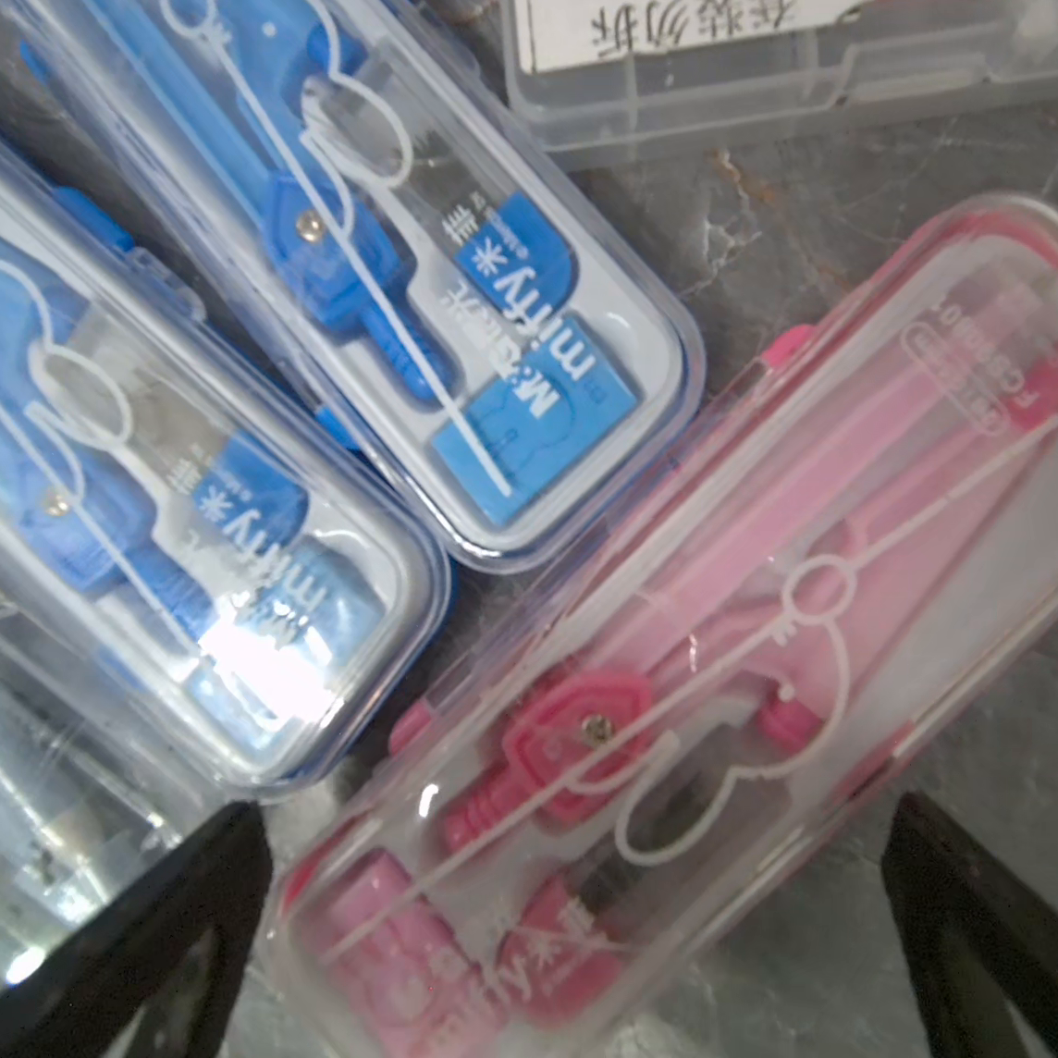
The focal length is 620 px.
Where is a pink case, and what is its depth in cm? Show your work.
Pixel: (944, 459)
Edge pixels: (607, 537), (858, 799)
Size in the image = √((858 − 607)² + (799 − 537)²) = 363 px
True size ≈ 5.0 cm
Distance from the camera = focal length × true size / size in the image = 620 × 5.0 / 363 = 8.5 cm
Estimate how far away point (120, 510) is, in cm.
10.2
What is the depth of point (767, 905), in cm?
10.4
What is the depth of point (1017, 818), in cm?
10.0
